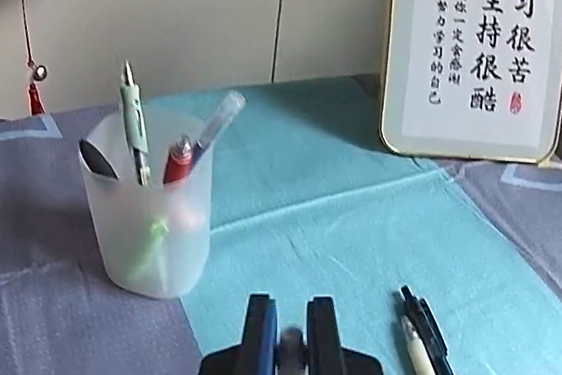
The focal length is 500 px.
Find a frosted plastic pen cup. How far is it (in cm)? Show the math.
Position in the image: (152, 232)
Edge pixels: (92, 217), (210, 189)
Size in pixels = sqrt((210 - 92)**2 + (217 - 189)**2) = 121 px
Real size ~ 6.8 cm
Distance = focal length * real size / size in pixels = 500 * 6.8 / 121 = 28.1 cm
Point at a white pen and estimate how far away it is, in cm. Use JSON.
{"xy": [292, 365], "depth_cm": 11.7}
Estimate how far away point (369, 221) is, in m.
0.375
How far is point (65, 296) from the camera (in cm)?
28.6
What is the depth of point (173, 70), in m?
0.683
